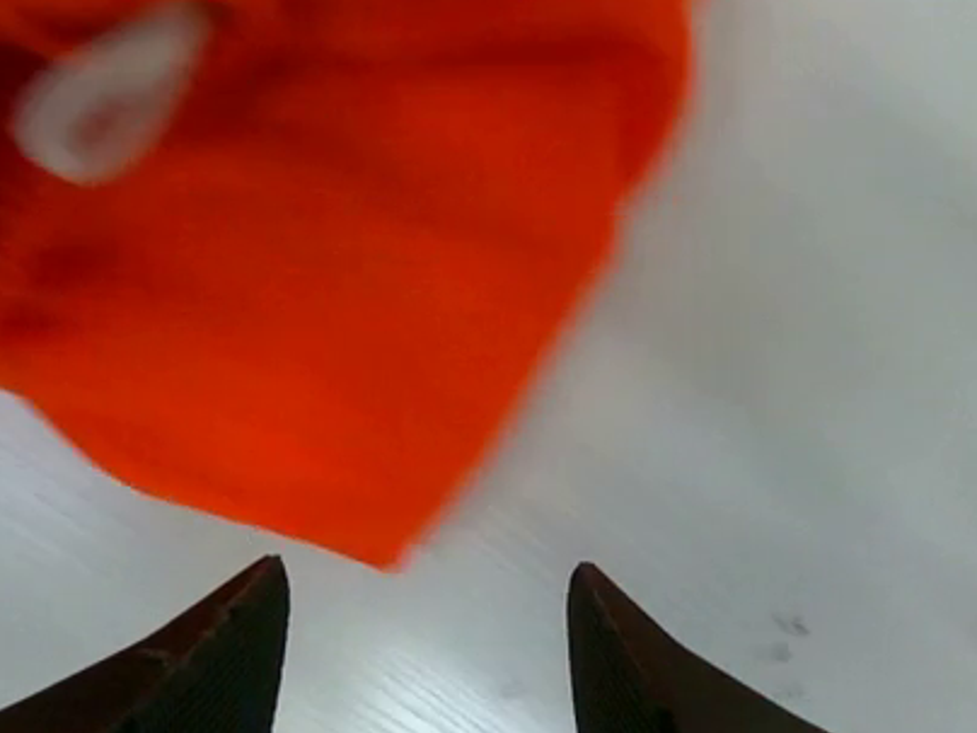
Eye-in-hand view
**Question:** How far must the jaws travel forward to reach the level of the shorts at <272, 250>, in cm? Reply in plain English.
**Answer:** To be level with the shorts at <272, 250>, the gripper must still advance 9.6 centimeters.

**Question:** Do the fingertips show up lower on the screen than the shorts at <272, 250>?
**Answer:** Yes.

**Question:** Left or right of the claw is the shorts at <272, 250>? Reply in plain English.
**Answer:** To reach the shorts at <272, 250>, the hand has to go left.

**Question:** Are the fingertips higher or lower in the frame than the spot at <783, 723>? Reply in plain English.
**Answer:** In the frame, the fingertips appear higher than the spot at <783, 723>.

